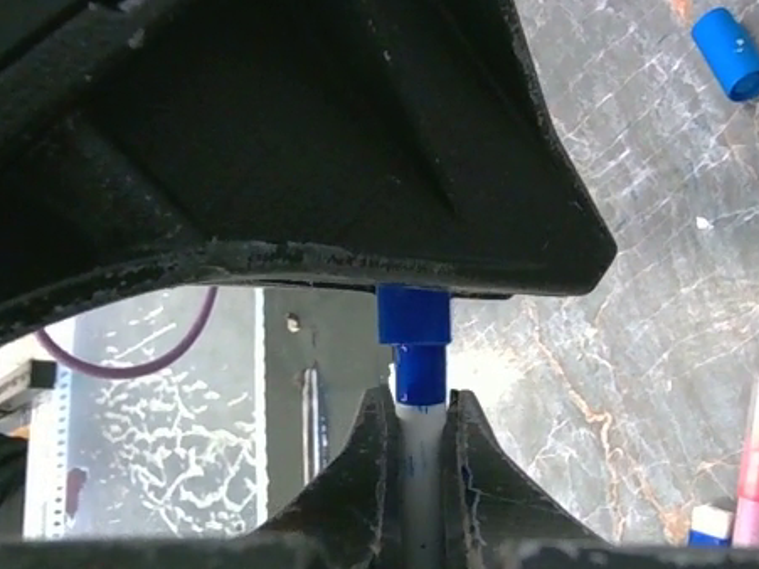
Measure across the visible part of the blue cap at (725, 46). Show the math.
True size ≈ 3.3 cm
Endpoints: (705, 16), (758, 95)
Size in the image = √((758 − 705)² + (95 − 16)²) = 95 px
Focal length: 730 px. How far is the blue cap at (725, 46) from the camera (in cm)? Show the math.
Distance from the camera = focal length × true size / size in the image = 730 × 3.3 / 95 = 25.4 cm
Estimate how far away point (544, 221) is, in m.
0.12
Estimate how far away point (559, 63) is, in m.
0.31
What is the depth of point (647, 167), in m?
0.28
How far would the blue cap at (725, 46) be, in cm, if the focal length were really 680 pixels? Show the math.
Distance from the camera = focal length × true size / size in the image = 680 × 3.3 / 95 = 23.6 cm
